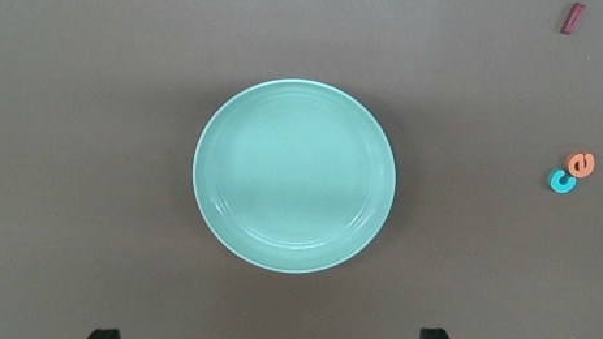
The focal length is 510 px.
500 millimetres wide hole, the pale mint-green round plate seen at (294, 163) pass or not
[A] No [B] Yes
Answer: B
